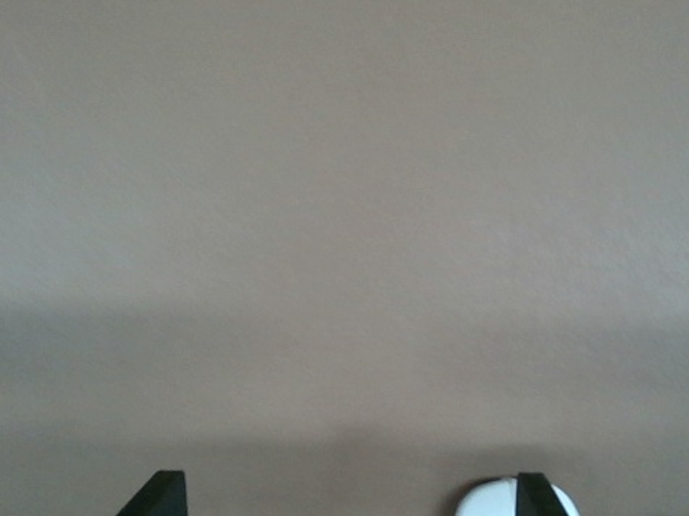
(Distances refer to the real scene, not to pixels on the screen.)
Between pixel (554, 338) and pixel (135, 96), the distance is 213 mm.
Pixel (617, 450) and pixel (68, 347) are 246 mm apart.
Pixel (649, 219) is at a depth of 244 mm.
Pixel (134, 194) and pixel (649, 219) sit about 229 mm from each other.
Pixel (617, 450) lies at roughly 236 mm from the camera.
